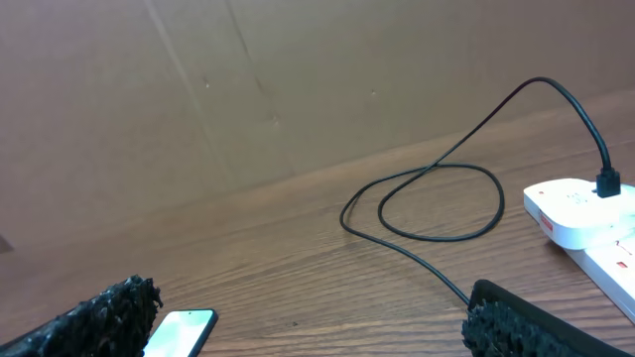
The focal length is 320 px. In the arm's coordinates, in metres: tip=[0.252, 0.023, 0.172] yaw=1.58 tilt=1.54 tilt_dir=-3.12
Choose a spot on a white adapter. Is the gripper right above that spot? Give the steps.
White adapter: pixel (585, 221)
Where the gripper would land: below the picture
Gap right in the picture ≈ 0.180 m
Gap up in the picture ≈ 0.141 m
Picture right, in the arm's axes = (cos(yaw), sin(yaw)) = (cos(1.58), sin(1.58)) = (-0.009, 1.000)
Picture up, in the arm's axes = (-sin(yaw), cos(yaw)) = (-1.000, -0.009)
Move = gap right × picture right + gap up × picture up = 0.180 × (-0.009, 1.000) + 0.141 × (-1.000, -0.009) = (-0.143, 0.179) m
New position = tip + move = (0.252, 0.023) + (-0.143, 0.179) = (0.109, 0.202) m
Length of the move = √((-0.143)² + 0.179²) = 0.229 m
Lined up (within 0.02 m)? 0.229 ≥ 0.02, so no
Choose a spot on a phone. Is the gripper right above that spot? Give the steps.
Phone: pixel (177, 340)
Where the gripper would land: below the picture
Gap right in the picture ≈ -0.219 m
Gap up in the picture ≈ 0.161 m
Picture right, in the arm's axes = (cos(yaw), sin(yaw)) = (cos(1.58), sin(1.58)) = (-0.009, 1.000)
Picture up, in the arm's axes = (-sin(yaw), cos(yaw)) = (-1.000, -0.009)
Move = gap right × picture right + gap up × picture up = -0.219 × (-0.009, 1.000) + 0.161 × (-1.000, -0.009) = (-0.159, -0.220) m
New position = tip + move = (0.252, 0.023) + (-0.159, -0.220) = (0.093, -0.197) m
Length of the move = √((-0.159)² + (-0.220)²) = 0.271 m
Lined up (within 0.02 m)? 0.271 ≥ 0.02, so no
